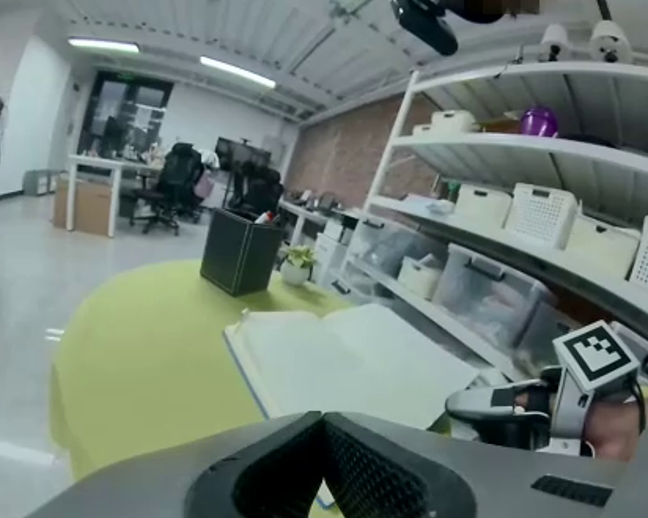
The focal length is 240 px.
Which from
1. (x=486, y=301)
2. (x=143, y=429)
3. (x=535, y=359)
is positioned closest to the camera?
(x=143, y=429)

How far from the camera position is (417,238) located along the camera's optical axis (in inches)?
50.06

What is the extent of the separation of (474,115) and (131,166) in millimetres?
3045

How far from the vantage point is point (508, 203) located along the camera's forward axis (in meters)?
0.844

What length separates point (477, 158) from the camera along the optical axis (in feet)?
3.796

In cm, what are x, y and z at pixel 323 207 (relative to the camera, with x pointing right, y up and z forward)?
(-0.8, 62.4, 286.1)

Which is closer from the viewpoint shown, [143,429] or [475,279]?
[143,429]

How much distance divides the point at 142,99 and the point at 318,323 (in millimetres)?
5796

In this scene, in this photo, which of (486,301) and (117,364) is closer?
(117,364)

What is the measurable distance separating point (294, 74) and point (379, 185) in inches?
131.99

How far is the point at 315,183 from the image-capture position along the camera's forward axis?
394.7cm

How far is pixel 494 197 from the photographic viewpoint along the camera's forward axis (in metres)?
0.886

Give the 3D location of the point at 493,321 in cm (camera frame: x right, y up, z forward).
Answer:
(67.6, -23.1, 81.5)

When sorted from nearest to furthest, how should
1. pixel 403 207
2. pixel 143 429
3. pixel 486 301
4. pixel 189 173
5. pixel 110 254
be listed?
pixel 143 429 < pixel 486 301 < pixel 403 207 < pixel 110 254 < pixel 189 173

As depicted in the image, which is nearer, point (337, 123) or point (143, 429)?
point (143, 429)

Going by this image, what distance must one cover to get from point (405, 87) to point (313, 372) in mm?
3173

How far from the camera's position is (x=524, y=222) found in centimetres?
78.4

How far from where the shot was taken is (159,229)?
2690 millimetres

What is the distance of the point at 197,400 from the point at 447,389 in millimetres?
276

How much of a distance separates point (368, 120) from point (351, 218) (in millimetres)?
1741

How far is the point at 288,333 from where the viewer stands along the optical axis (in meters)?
0.274

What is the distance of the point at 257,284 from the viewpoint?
1.261 feet

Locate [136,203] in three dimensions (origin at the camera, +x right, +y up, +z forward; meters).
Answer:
(-2.506, 0.821, 2.718)
